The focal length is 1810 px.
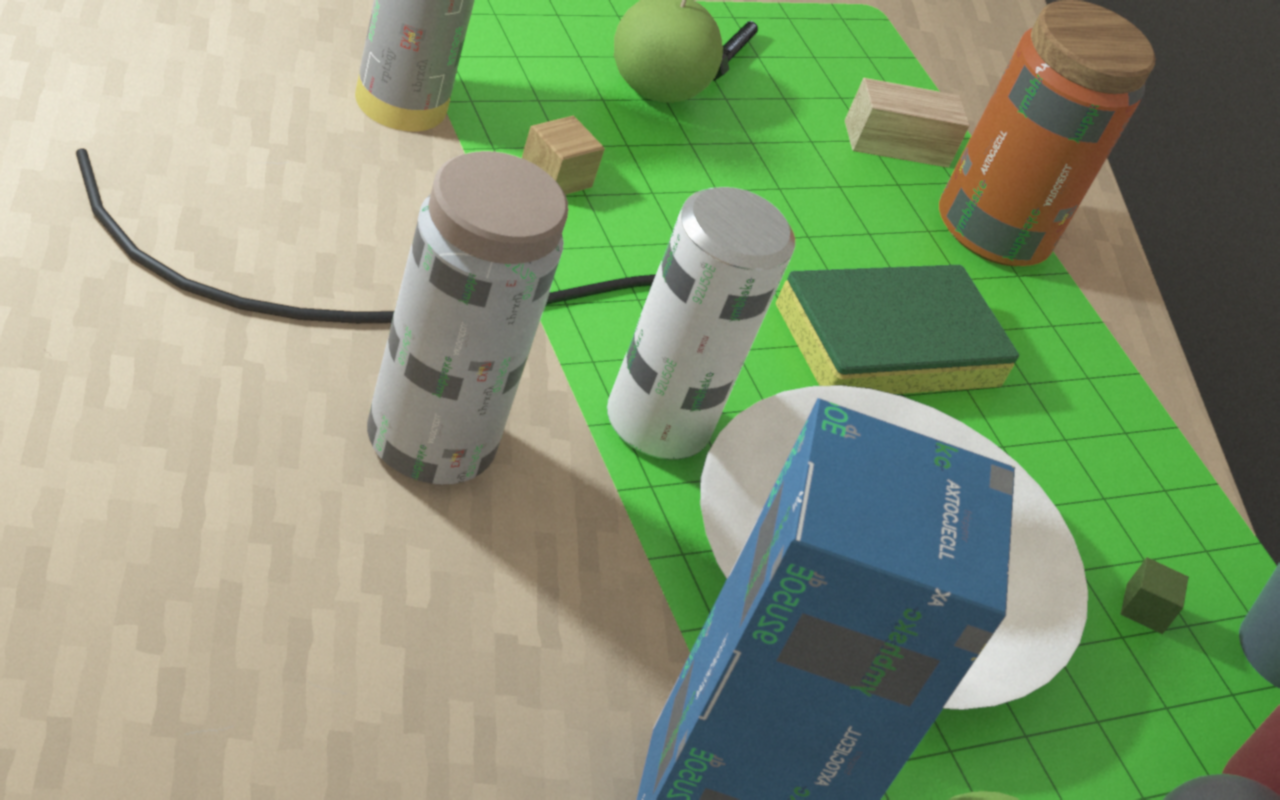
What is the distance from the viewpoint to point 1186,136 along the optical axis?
9.207 ft

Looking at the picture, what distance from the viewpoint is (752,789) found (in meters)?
0.663

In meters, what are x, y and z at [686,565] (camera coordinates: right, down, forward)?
(0.021, 0.076, 0.833)

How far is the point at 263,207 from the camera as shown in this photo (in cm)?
92.2

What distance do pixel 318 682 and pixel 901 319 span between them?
384 mm

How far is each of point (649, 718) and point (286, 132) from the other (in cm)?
39.2

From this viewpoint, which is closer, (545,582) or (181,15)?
(545,582)

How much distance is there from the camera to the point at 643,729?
2.504 feet

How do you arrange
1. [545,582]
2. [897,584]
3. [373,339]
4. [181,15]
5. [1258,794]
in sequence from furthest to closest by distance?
[181,15], [373,339], [545,582], [1258,794], [897,584]

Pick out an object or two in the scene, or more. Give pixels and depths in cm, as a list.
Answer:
- jar [1046, 132]: 99.1 cm
- can [699, 321]: 80.8 cm

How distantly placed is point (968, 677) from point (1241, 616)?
0.183 metres

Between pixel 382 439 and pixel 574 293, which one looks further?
pixel 574 293

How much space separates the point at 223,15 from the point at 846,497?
581 millimetres

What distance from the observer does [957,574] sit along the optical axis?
58.3 centimetres

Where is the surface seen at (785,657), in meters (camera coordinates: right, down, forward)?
(0.049, 0.087, 0.611)

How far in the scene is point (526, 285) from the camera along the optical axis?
0.739m

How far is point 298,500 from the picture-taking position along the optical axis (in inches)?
31.37

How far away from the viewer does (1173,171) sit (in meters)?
2.725
